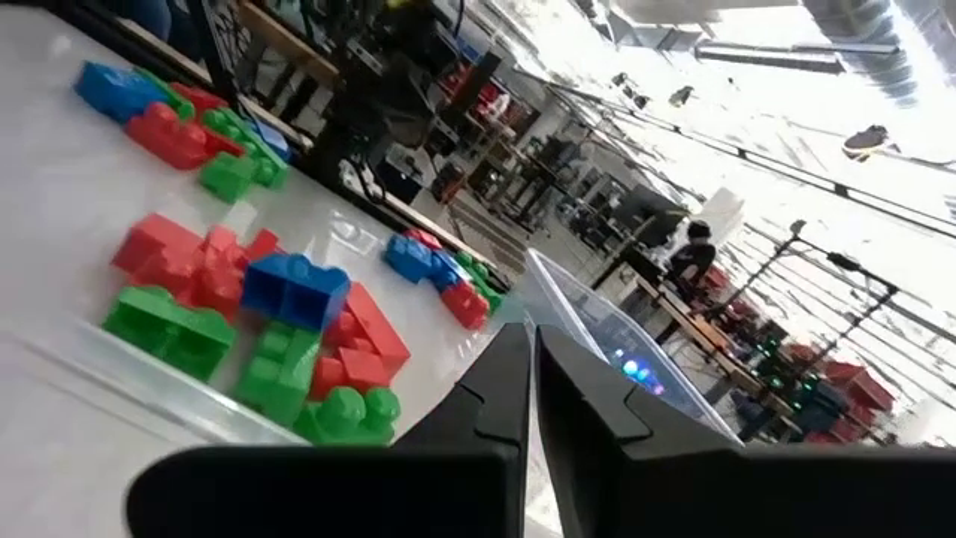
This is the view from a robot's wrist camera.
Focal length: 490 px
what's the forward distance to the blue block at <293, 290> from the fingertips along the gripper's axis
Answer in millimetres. 200 mm
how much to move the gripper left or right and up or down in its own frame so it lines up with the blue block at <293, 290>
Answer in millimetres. 132 mm left / 68 mm down
